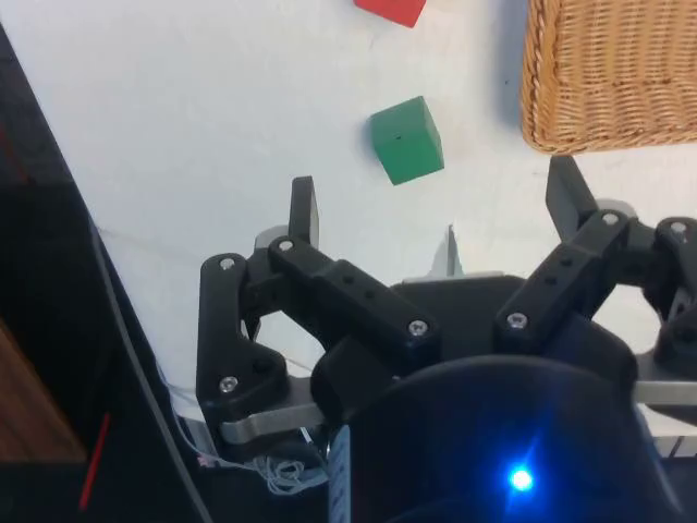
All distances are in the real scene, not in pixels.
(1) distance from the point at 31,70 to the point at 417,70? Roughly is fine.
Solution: ~337 mm
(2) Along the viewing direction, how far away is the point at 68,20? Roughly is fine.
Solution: ~550 mm
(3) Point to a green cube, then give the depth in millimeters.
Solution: 406,141, 568 mm
